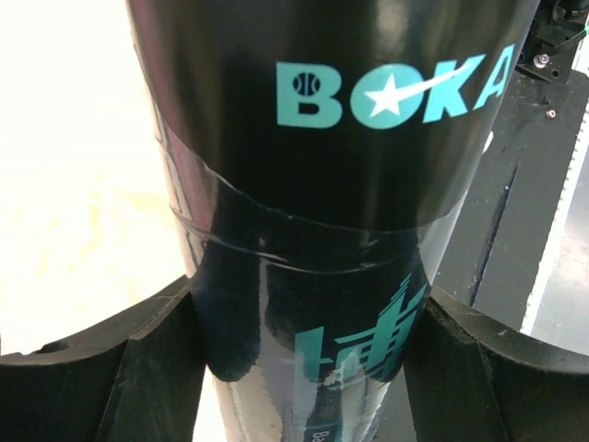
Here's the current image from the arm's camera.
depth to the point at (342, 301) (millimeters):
78
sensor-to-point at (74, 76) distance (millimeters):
323
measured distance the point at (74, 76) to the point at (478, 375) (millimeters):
362
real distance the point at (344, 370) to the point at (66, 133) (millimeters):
317
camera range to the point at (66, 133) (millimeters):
318
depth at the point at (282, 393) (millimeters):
104
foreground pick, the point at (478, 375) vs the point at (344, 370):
point at (478, 375)
